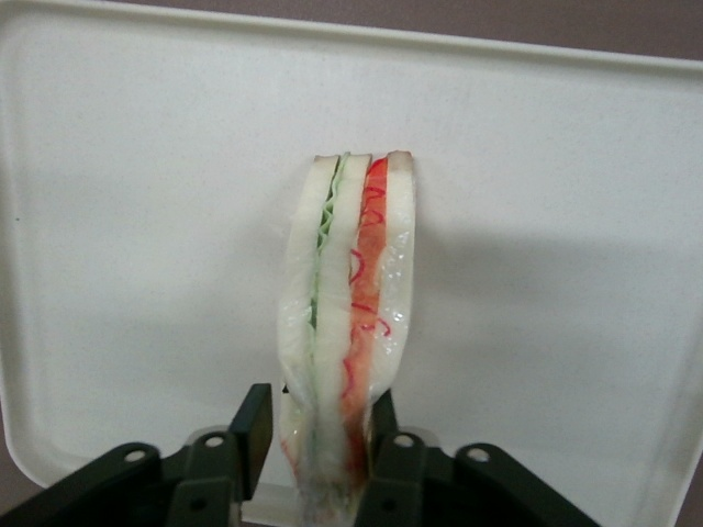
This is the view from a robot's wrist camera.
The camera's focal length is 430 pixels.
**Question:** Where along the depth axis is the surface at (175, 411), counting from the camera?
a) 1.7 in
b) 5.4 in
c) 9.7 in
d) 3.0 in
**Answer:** c)

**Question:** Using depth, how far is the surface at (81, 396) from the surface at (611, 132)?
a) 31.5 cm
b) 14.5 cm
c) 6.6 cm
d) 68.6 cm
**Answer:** a)

